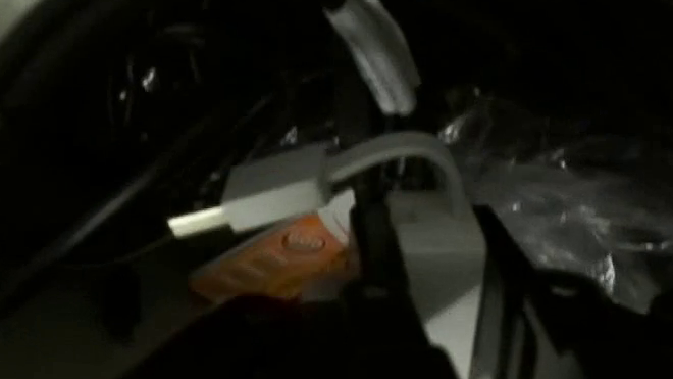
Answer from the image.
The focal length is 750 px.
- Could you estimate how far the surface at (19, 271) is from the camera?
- 186 mm
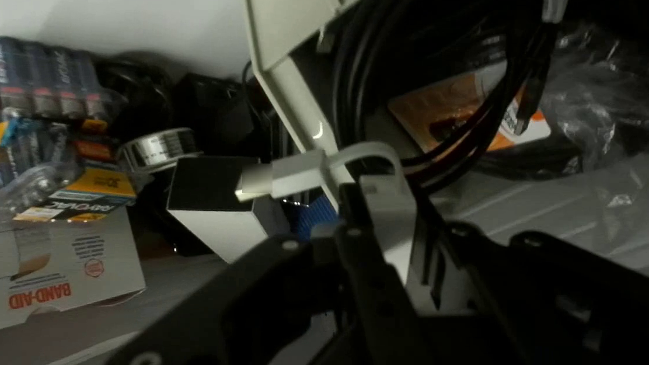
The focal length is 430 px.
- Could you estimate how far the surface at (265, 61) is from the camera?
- 225 mm
